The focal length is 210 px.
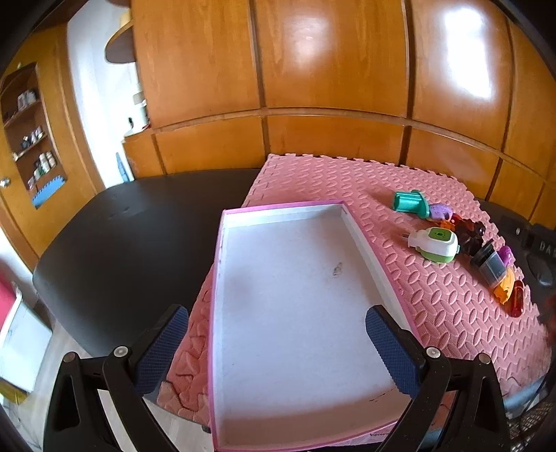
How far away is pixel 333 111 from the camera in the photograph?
45.2cm

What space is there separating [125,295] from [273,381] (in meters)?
0.266

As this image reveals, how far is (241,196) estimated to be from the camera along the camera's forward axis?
44.2 centimetres

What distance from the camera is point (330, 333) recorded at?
0.653 feet

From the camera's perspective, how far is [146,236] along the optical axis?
0.383 m

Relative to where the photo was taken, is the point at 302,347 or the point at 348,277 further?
the point at 348,277

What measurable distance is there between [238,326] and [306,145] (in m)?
0.486

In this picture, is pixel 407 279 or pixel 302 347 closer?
pixel 302 347

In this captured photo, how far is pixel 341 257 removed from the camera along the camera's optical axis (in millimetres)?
273

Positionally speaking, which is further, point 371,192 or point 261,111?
point 261,111

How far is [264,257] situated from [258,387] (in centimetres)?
16.2

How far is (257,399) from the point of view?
0.154 metres

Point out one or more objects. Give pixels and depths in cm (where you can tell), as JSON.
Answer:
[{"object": "black lid", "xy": [490, 266]}, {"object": "white-and-green block", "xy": [436, 243], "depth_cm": 23.1}, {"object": "pink foam mat", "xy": [448, 306], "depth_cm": 20.2}, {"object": "pink-rimmed white box", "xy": [295, 410], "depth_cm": 14.4}, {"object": "black table", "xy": [131, 236], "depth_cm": 39.3}]

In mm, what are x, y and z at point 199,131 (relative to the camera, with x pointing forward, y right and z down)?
(543, -227, -330)

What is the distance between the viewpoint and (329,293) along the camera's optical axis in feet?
0.769

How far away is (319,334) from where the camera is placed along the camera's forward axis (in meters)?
0.199

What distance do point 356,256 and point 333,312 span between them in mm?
92

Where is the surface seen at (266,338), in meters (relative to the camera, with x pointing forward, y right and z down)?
(0.199, -0.011, 0.096)
